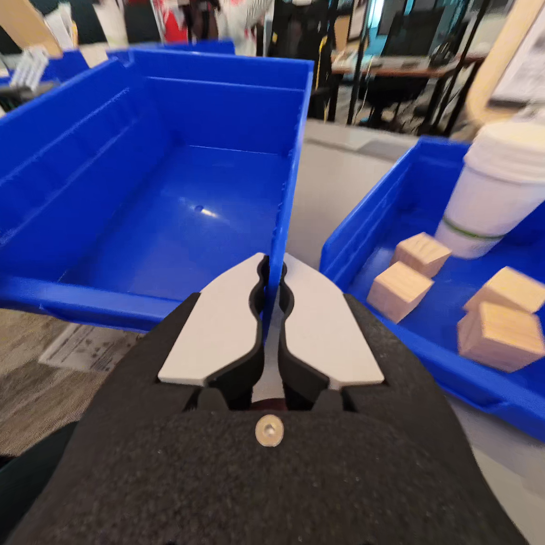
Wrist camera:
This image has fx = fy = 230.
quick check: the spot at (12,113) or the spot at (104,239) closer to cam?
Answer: The spot at (12,113)
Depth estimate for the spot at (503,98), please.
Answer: Roughly 29.1 cm
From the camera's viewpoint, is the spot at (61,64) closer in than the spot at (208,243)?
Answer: No
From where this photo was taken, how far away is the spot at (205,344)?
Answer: Roughly 7.3 cm
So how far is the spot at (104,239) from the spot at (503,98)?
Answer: Roughly 50.6 cm
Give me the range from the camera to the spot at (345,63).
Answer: Roughly 209.8 cm
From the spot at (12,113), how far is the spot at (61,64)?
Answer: Roughly 100.9 cm
